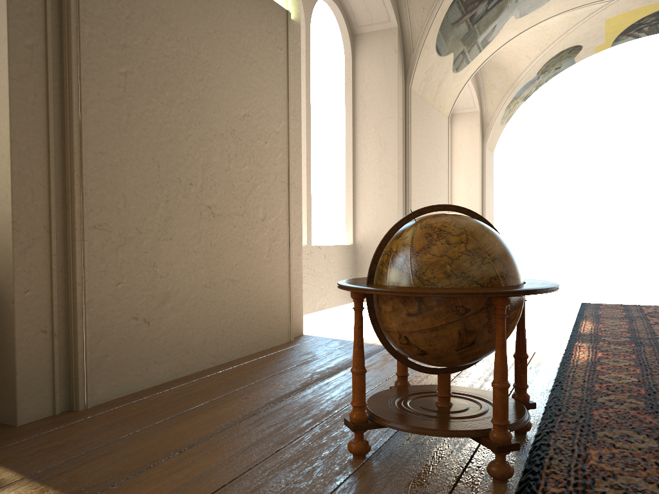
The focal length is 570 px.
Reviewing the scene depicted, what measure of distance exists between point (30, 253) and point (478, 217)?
9.79 feet

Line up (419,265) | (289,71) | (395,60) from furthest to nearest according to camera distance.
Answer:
(395,60) → (289,71) → (419,265)

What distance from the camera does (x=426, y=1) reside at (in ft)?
34.3

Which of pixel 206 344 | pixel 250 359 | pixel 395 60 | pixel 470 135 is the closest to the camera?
pixel 206 344

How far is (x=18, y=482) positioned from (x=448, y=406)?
236cm

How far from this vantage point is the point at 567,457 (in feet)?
10.4

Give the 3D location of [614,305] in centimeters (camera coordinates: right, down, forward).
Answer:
(514, 85, 1030)

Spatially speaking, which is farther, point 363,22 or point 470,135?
point 470,135

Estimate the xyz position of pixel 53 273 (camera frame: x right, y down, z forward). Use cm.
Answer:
(-195, 10, 404)

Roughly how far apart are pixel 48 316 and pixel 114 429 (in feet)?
3.13

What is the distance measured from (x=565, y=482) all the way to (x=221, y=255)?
3.82 meters

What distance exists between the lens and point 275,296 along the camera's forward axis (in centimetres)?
664

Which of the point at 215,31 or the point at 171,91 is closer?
the point at 171,91

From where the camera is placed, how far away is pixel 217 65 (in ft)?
18.4

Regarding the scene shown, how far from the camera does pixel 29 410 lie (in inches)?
154

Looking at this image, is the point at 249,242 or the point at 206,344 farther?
the point at 249,242

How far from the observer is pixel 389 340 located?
3.33 meters

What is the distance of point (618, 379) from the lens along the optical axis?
486 cm

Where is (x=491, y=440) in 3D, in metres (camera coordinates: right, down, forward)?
(0.82, 0.93, 2.91)

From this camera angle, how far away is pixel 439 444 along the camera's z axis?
3424 mm

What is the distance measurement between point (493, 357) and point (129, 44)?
452cm

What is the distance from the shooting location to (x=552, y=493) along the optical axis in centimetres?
271

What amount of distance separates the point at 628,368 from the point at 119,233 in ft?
15.2
